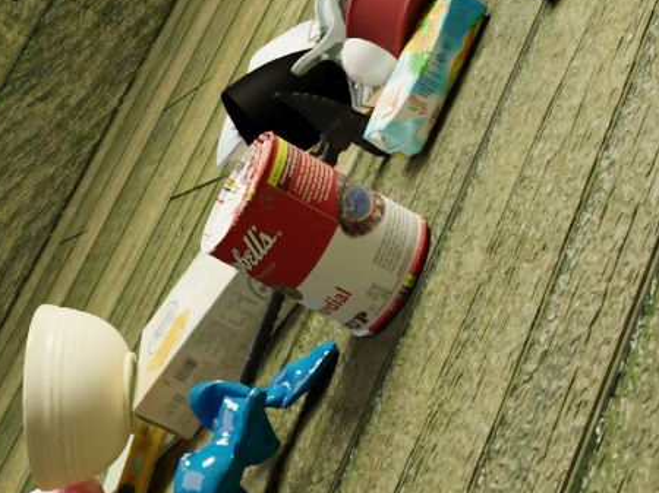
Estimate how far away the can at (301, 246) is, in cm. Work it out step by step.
Opposite edges: (223, 185), (413, 288)
Actual span ~ 13.6 cm
Span in pixels = sqrt((413 - 223)**2 + (288 - 185)**2) = 216 px
Focal length ~ 1340 px
Distance from the camera = focal length * actual span / span in pixels = 1340 * 13.6 / 216 = 84.4 cm
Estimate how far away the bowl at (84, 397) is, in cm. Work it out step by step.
Opposite edges: (60, 306), (64, 487)
Actual span ~ 14.9 cm
Span in pixels = sqrt((64 - 60)**2 + (487 - 306)**2) = 181 px
Distance from the camera = focal length * actual span / span in pixels = 1340 * 14.9 / 181 = 110.3 cm
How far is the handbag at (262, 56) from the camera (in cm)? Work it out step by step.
Opposite edges: (316, 19), (215, 163)
Actual span ~ 17.2 cm
Span in pixels = sqrt((316 - 215)**2 + (163 - 19)**2) = 176 px
Distance from the camera = focal length * actual span / span in pixels = 1340 * 17.2 / 176 = 131.0 cm
